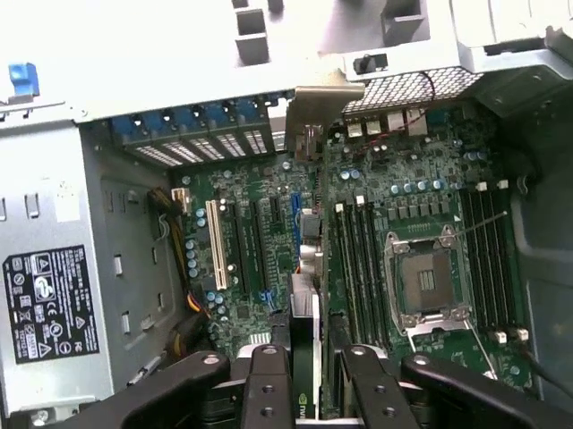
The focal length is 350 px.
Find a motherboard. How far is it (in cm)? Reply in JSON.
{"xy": [410, 187], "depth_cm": 33.6}
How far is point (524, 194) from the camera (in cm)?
32.5
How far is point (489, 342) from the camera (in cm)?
33.9
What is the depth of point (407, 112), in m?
0.316
